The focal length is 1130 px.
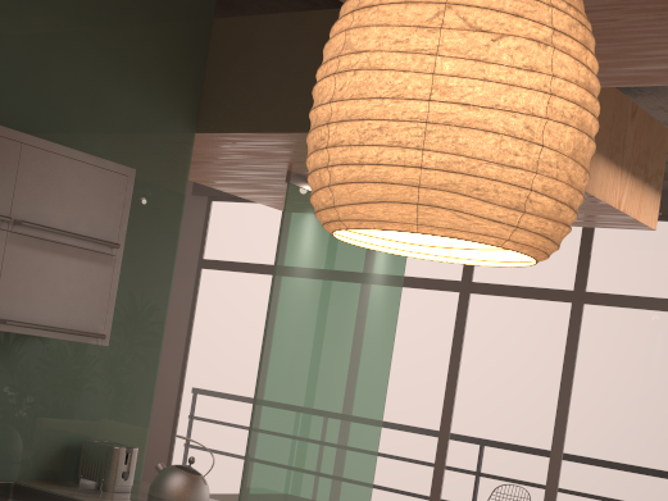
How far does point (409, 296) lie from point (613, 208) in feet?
13.5

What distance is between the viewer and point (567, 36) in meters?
1.52

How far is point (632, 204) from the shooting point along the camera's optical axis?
608cm

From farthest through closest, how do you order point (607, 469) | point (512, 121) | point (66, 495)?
point (607, 469)
point (66, 495)
point (512, 121)

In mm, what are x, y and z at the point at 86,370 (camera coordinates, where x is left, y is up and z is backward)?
(1118, -545, -5073)

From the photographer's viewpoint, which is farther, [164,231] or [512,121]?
[164,231]

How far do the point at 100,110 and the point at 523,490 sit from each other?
5308 mm

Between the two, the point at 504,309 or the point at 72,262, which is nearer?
the point at 72,262

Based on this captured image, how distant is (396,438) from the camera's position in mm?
9724

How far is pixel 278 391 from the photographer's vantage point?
20.6 ft

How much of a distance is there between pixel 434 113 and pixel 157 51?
13.3ft

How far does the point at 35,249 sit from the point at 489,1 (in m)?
3.16

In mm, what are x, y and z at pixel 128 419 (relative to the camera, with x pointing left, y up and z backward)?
(972, -802, -5305)

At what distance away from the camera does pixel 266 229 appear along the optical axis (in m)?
11.0

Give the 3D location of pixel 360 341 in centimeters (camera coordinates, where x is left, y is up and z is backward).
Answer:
(-16, -56, -692)

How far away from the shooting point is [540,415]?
9.00 metres

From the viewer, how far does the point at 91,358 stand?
16.7 feet

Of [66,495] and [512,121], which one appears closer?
[512,121]

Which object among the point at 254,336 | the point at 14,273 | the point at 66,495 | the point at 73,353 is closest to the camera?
the point at 14,273

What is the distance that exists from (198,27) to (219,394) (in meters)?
5.94

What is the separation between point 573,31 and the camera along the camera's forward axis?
154 cm

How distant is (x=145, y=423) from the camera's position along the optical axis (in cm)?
540

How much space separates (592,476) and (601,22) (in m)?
5.69
